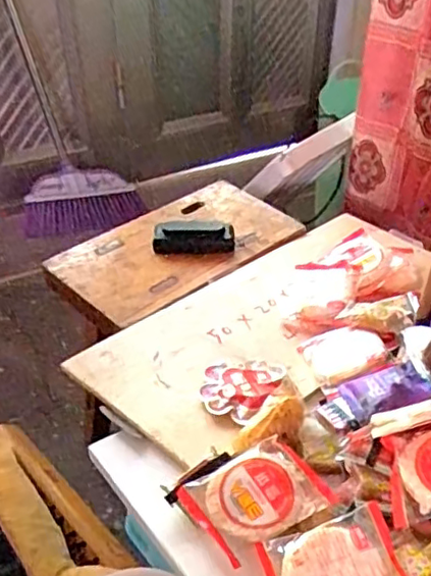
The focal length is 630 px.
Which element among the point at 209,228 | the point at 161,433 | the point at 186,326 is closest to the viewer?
the point at 161,433

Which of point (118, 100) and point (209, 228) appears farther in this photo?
point (118, 100)

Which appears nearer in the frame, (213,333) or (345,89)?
(213,333)

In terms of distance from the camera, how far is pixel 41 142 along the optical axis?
2.17m

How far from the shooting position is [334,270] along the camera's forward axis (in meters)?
0.83

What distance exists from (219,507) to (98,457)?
0.15 m

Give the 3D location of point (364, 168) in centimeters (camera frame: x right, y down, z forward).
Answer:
(28.8, -22.2, 122.2)

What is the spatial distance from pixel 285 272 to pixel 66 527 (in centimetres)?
42.5

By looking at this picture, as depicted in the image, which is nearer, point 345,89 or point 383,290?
point 383,290

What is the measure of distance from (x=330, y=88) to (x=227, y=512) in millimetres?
1637

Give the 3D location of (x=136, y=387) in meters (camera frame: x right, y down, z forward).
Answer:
(-0.084, 0.109, 0.680)

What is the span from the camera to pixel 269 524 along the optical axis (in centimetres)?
50.4

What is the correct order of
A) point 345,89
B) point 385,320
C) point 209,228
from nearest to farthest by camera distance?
point 385,320
point 209,228
point 345,89

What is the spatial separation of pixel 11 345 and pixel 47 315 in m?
0.11

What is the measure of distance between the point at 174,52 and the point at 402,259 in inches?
82.10

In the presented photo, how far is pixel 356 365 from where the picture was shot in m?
0.66

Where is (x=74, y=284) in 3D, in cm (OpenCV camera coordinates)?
(-18.4, 0.1, 87.7)

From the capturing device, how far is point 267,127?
247.4cm

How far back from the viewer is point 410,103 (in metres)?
1.08

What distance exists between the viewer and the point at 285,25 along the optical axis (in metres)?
2.57

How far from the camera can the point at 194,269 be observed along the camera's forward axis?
0.90 meters

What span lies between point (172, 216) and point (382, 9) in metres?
0.51

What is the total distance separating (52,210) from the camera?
2.17 m
